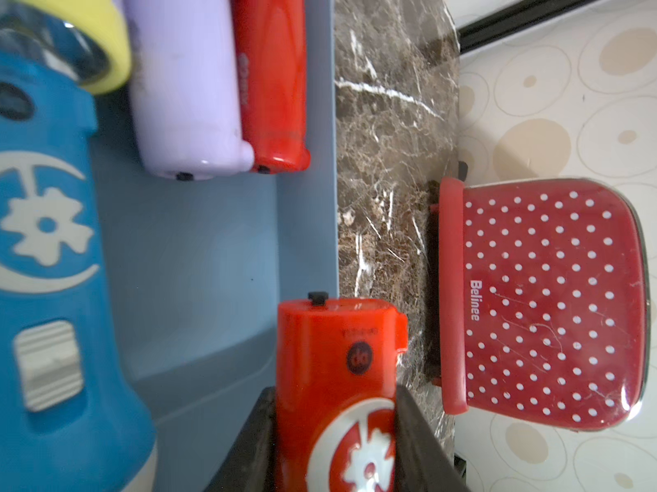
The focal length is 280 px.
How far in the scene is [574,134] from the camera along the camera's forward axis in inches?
16.43

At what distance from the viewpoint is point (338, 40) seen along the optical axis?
0.696 feet

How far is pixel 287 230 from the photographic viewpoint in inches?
6.33

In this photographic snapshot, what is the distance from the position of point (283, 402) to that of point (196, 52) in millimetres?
105

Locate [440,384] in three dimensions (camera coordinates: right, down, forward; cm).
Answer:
(14.9, 17.2, 36.3)

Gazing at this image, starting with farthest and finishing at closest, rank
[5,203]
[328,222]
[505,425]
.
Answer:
[505,425] > [328,222] > [5,203]

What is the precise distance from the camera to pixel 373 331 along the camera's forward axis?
0.072m

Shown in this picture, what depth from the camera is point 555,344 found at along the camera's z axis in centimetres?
27.7

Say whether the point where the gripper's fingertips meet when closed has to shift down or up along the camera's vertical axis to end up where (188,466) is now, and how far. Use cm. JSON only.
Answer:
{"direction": "down", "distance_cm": 4.6}

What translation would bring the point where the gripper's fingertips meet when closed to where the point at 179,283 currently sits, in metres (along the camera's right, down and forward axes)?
(-0.068, -0.035, 0.029)

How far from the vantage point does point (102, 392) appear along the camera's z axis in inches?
3.03

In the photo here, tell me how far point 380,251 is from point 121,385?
0.213m

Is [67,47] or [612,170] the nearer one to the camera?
[67,47]

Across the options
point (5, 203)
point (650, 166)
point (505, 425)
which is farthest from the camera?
point (505, 425)

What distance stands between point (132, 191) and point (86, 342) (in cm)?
5.7

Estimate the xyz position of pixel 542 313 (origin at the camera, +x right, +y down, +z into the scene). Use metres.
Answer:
(0.221, 0.065, 0.282)

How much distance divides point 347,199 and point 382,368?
6.45 inches

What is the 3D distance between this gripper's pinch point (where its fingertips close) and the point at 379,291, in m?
0.175

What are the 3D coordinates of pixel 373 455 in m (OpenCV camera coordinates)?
(0.011, 0.049, 0.068)

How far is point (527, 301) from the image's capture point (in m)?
0.289

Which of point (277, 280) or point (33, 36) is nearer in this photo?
point (33, 36)

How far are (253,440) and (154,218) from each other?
9.3cm

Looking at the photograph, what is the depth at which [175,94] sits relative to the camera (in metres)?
0.090

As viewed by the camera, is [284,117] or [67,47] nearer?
[67,47]

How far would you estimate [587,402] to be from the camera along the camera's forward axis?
268 millimetres

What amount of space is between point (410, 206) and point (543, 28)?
409 millimetres

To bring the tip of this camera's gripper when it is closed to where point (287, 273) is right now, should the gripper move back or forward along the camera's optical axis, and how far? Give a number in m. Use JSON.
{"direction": "forward", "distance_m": 0.068}
